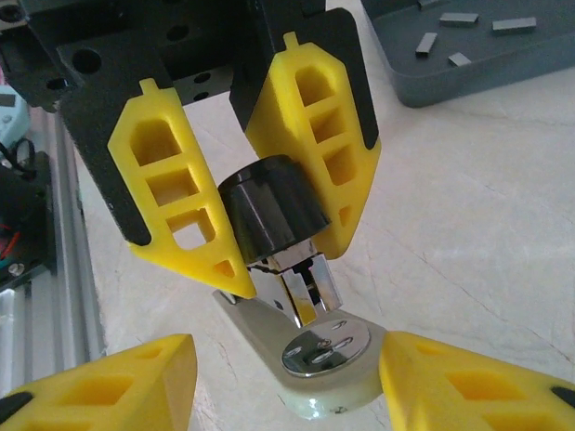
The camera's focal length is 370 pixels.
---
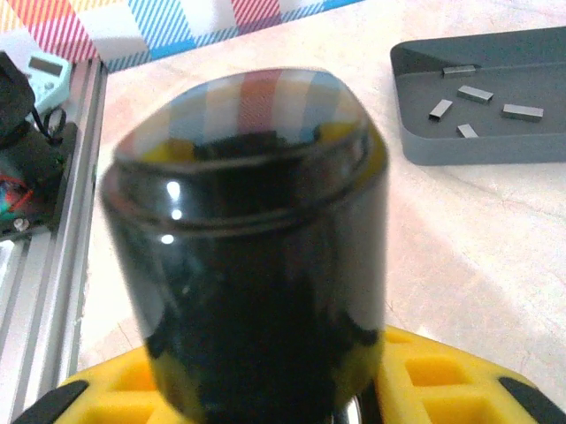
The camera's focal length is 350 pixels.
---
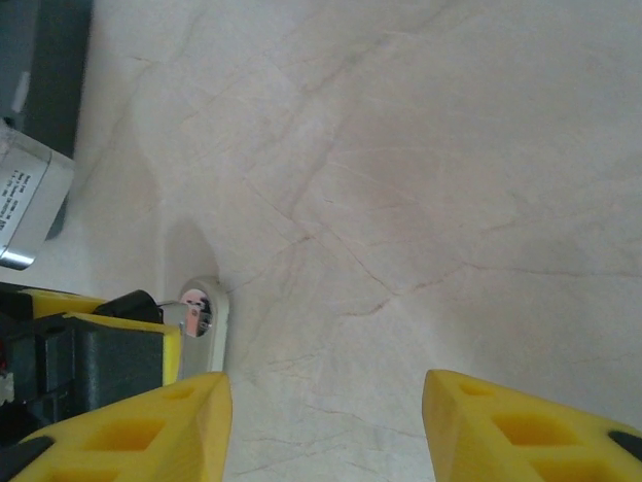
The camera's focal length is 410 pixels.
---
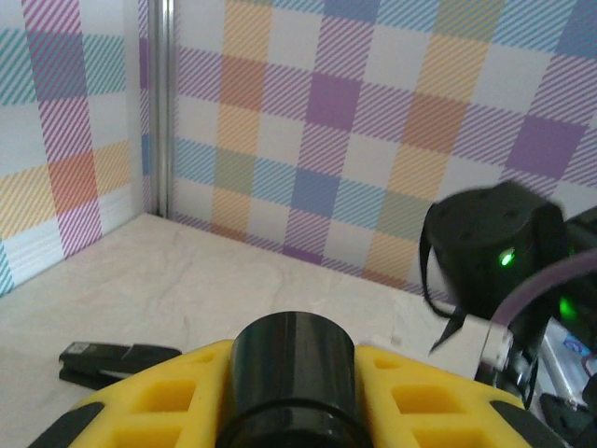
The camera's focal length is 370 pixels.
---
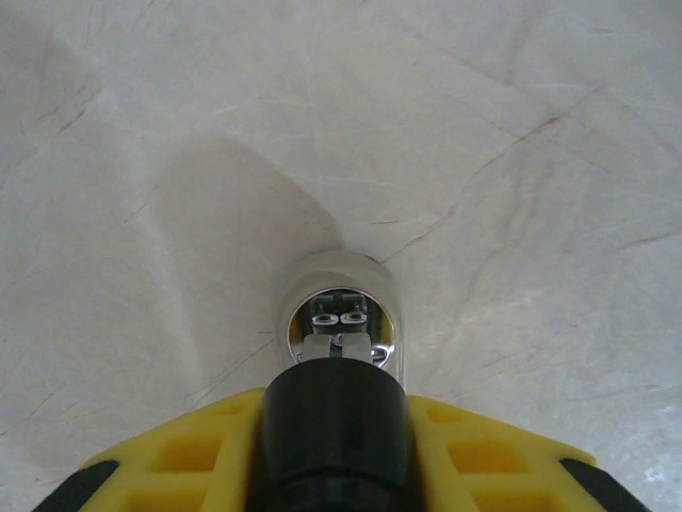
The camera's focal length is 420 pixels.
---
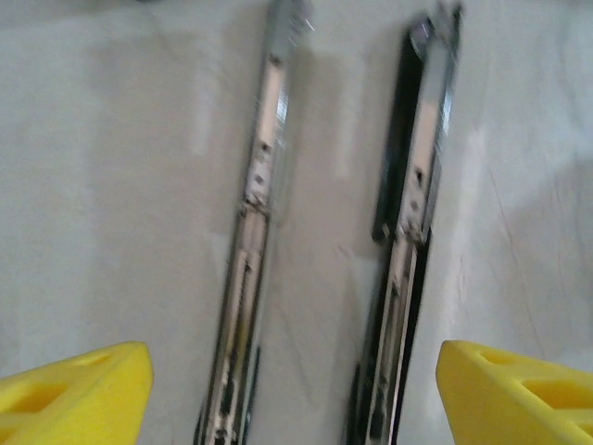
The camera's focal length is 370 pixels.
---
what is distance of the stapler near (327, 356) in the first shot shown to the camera ~0.099 m
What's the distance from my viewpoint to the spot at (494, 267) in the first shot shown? ~0.251 m
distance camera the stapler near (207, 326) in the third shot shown ~0.234 m
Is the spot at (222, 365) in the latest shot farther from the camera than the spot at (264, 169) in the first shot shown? Yes
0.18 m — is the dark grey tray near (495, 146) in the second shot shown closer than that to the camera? No
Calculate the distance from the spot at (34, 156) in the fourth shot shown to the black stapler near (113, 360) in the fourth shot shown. ~0.321 m
